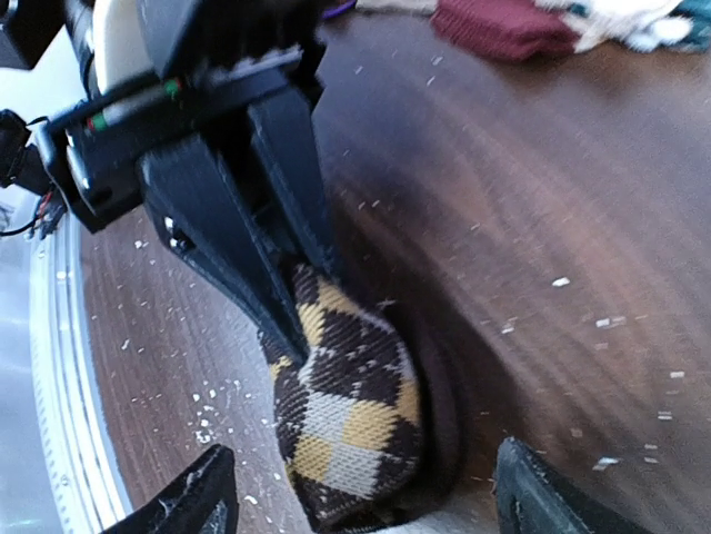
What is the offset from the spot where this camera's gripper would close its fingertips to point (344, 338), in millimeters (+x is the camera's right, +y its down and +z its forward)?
(-6, -34, 13)

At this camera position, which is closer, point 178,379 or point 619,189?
point 619,189

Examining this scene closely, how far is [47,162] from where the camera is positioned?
0.075 meters

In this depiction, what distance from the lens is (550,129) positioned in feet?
0.461

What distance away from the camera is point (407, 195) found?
16.1 centimetres

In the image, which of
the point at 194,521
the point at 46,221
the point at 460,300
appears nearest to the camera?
the point at 194,521

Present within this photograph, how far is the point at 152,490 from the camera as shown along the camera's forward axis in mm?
174

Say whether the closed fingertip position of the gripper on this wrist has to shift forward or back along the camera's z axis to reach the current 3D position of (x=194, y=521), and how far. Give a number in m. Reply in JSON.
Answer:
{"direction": "back", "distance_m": 0.025}

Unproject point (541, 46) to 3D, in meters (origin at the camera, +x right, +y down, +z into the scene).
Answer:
(0.082, -0.099, 0.138)

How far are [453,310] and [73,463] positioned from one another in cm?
31.8

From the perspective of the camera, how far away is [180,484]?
0.069 metres

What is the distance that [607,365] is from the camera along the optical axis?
0.352ft

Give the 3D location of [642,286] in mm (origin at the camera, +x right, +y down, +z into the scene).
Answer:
(100, 8, 108)

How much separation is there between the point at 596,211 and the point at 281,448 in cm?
13.8

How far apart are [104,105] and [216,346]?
133mm

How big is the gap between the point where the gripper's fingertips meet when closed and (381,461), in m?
0.006

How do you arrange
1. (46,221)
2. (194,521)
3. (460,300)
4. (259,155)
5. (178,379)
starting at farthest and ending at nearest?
1. (46,221)
2. (178,379)
3. (460,300)
4. (259,155)
5. (194,521)

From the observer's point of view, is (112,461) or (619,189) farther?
(112,461)

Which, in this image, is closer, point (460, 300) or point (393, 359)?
point (393, 359)

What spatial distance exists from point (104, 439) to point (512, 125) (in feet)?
1.036

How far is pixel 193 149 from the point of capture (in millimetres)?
91

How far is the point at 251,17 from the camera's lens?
0.057 m

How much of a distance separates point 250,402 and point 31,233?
0.489m

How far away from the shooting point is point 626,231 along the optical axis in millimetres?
116

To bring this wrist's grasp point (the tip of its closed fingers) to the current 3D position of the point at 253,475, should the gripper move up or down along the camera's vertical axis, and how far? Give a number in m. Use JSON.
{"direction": "down", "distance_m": 0.043}

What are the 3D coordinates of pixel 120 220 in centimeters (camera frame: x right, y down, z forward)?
(-20.2, -3.6, 27.3)

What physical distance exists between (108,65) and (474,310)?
0.144 m
